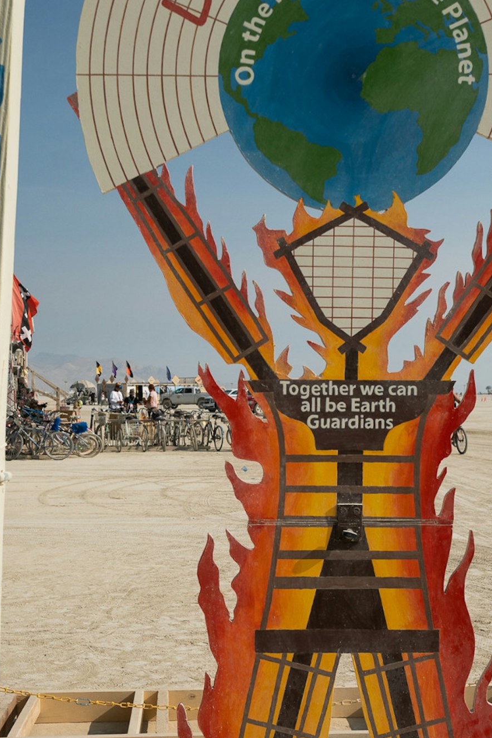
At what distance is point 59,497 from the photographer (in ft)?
50.7

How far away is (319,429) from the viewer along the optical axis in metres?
2.34

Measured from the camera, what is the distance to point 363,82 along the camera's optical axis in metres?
2.35

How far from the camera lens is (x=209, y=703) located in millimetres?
2304

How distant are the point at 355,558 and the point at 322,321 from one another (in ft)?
2.07

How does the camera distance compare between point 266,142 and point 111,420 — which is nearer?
point 266,142

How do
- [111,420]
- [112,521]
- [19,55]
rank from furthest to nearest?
[111,420] > [112,521] > [19,55]

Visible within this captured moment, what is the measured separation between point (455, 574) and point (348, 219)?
3.16ft

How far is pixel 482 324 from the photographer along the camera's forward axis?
2.38 m

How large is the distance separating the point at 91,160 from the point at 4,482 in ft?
2.74

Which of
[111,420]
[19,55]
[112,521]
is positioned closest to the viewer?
[19,55]

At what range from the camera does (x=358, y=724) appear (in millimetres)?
5478

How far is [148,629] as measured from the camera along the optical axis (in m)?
7.51

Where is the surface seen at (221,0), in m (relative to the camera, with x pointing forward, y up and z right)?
(2.34, 0.93, -0.06)

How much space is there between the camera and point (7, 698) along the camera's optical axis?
5.66 meters

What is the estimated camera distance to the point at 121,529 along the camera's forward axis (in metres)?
12.2

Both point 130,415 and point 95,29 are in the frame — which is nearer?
point 95,29

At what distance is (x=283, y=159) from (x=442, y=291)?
543 mm

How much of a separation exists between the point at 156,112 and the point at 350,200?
545 millimetres

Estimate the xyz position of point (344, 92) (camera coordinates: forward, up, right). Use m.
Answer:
(2.36, 0.71, 0.25)

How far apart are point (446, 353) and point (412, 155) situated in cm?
52

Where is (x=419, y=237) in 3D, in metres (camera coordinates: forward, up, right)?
(2.38, 0.34, 0.46)
